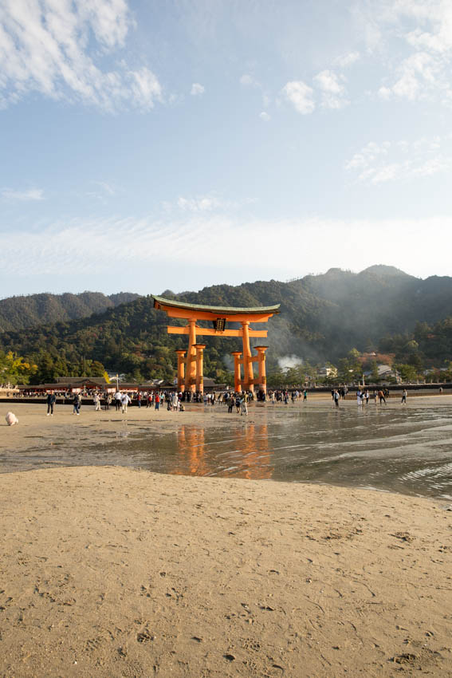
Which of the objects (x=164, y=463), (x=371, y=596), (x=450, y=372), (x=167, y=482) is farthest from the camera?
(x=450, y=372)

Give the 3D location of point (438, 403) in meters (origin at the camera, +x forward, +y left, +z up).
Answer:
(30.53, -15.99, -4.82)

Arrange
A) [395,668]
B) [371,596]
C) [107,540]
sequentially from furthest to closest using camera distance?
[107,540] > [371,596] > [395,668]

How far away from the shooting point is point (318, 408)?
27.3 meters

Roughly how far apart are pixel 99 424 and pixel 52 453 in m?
7.24

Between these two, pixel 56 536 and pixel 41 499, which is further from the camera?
pixel 41 499

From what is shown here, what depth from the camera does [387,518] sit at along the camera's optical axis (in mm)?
4266

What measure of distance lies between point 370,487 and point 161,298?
37302 mm

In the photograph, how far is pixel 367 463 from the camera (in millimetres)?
7605

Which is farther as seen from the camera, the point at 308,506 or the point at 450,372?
the point at 450,372

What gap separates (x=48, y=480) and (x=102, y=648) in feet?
13.7

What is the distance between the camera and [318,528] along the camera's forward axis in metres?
3.90

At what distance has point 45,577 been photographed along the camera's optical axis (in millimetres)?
2807

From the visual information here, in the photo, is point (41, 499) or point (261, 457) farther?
point (261, 457)

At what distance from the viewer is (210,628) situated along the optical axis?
7.40 ft

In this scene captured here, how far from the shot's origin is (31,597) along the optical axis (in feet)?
8.36

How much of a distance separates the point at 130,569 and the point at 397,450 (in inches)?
307

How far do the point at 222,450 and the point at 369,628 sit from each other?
7445 mm

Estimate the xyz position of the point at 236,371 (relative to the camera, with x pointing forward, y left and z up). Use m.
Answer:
(46.28, -1.18, -3.68)

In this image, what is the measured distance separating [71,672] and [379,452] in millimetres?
8189

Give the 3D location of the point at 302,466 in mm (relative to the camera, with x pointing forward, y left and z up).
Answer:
(7465, -1405, -2335)

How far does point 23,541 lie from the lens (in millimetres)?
3418

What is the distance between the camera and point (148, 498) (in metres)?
4.95
